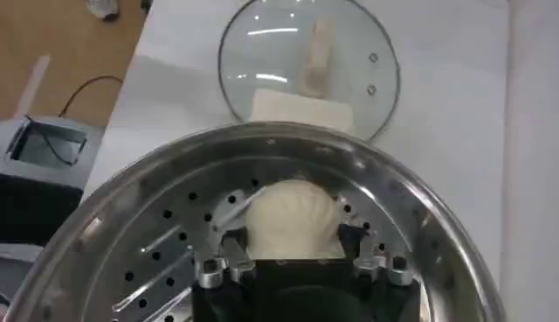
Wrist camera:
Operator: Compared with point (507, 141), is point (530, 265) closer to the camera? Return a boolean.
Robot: True
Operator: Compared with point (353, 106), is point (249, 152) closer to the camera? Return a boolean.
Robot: True
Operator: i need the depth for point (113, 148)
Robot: About 39.3 cm
